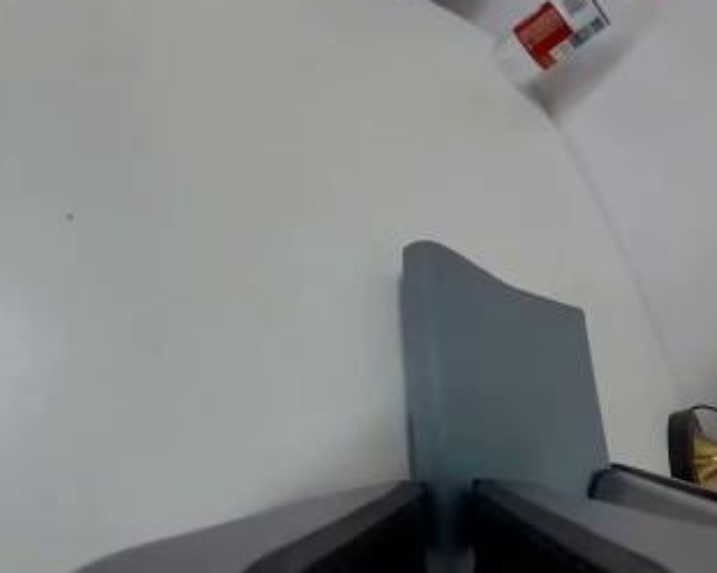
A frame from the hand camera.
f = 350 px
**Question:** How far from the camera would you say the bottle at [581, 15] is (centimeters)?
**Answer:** 26.3 cm.

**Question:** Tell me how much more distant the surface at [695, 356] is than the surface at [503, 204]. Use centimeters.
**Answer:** 9.7 cm.

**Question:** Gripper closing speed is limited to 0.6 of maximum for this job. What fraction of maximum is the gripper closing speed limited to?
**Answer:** 0.6 of maximum

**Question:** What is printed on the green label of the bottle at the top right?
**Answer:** The label is red and white, not green.

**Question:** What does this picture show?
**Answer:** A gripper holds a smooth grey object over a white surface, with a clear bottle with a red and white label near the top right corner.

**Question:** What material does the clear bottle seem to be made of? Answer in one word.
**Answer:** Plastic

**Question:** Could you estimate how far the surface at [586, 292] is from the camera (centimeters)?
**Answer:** 25.1 cm.

